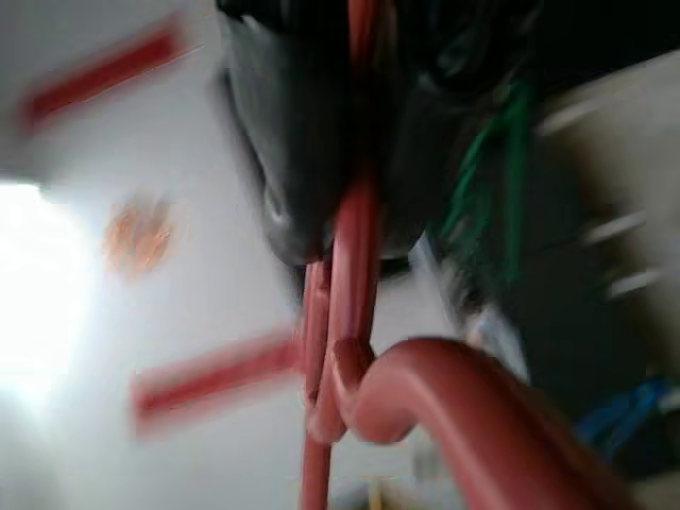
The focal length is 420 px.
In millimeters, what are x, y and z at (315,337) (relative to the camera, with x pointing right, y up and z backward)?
(-7, -22, -121)

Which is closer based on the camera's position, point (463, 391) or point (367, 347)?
point (463, 391)

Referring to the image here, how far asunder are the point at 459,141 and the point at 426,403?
4.3cm

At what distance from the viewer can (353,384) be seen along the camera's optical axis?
0.069m

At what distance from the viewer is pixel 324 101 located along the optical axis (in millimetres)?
70

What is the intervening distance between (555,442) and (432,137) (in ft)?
0.158

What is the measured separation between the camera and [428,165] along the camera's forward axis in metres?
0.068

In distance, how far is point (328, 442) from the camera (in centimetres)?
11.0

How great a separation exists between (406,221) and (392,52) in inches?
1.12

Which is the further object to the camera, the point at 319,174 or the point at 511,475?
the point at 319,174

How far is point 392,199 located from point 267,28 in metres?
0.032

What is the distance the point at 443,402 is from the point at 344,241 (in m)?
0.031

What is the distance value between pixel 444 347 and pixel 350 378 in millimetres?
18

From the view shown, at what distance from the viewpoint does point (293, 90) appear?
69 millimetres

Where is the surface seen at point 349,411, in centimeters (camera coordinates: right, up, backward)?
(0.2, -2.5, -7.0)

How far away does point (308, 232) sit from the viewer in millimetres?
77

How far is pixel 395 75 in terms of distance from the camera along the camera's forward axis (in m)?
0.070

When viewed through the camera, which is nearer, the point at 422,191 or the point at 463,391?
the point at 463,391

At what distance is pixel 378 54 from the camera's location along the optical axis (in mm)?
75

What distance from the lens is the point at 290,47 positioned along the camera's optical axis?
65 millimetres

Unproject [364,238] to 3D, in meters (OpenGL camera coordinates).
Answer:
(0.004, 0.004, -0.069)
